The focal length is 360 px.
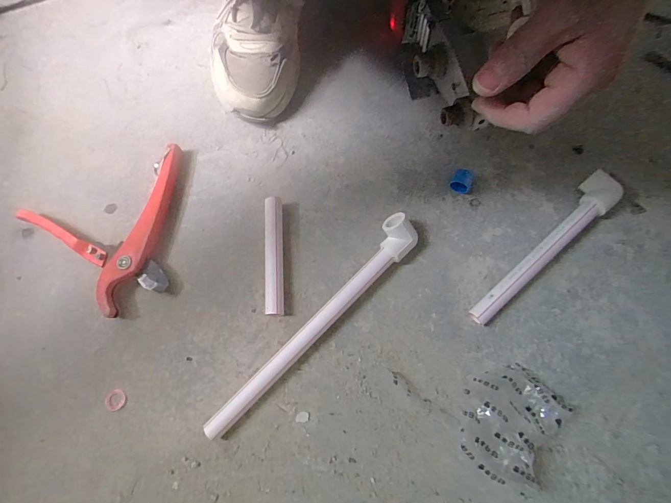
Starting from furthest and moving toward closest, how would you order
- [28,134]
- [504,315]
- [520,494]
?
[28,134] > [504,315] > [520,494]

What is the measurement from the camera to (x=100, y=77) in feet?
1.64

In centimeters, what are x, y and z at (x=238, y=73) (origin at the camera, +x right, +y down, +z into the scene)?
(-11.9, -21.8, 44.0)

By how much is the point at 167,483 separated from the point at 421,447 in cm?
26.0

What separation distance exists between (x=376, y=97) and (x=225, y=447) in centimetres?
45.9

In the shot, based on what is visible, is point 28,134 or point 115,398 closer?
point 115,398

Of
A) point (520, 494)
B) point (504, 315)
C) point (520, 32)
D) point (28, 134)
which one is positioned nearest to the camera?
point (520, 32)

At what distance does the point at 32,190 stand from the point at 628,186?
73.0 cm

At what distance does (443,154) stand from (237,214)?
0.27 metres

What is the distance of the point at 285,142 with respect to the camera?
46.8cm

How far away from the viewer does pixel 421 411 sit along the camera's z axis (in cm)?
38.5

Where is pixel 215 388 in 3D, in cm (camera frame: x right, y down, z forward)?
(-12.9, 14.7, 38.5)

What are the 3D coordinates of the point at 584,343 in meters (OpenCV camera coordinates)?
(0.285, 0.105, 0.411)

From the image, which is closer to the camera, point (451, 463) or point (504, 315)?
point (451, 463)

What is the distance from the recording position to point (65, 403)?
38.1cm

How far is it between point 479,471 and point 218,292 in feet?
1.09

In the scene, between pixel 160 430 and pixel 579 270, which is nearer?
pixel 160 430

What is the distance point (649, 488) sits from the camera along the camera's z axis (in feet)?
1.19

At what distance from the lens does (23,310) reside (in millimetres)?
412

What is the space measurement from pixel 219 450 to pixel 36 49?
0.60 m

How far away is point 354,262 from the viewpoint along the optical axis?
16.65 inches

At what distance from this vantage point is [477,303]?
0.40 m

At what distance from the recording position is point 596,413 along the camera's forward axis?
0.39 m
